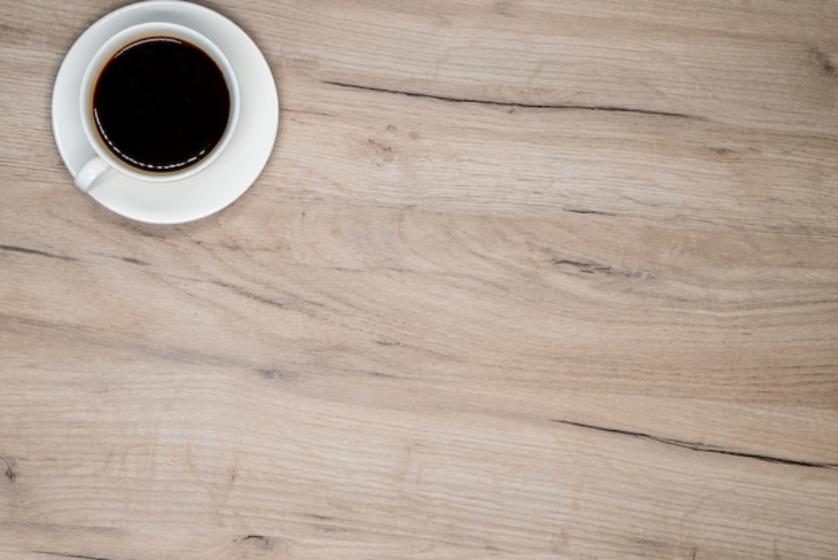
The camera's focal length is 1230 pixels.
Camera distance of the white coffee cup in mm?

Approximately 678 mm

What is the true 3D distance from the white coffee cup at x=93, y=129 to the black coffee at x=161, y=105 in mm?

Approximately 40 mm

How far is the black coffee from where the picture was taken in mm?

Approximately 681 mm

From where this photo was taken, how far away is the spot at pixel x=255, y=248 in mm?

Approximately 720 mm

Under 400 mm from the camera, the spot at pixel x=742, y=387?

Nope

From this vantage point, how far off is the spot at pixel x=785, y=279 in mm?

Approximately 738 mm

Using depth, how far is the spot at pixel x=3, y=409 from the spot at pixel x=742, y=387 in mm?

Approximately 437 mm

